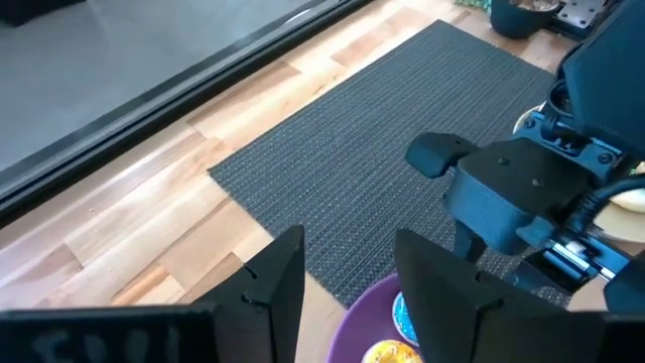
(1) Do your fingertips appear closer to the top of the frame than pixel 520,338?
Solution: yes
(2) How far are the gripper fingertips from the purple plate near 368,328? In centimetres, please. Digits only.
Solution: 20.1
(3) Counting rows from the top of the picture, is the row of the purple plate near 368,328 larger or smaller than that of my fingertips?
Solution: larger
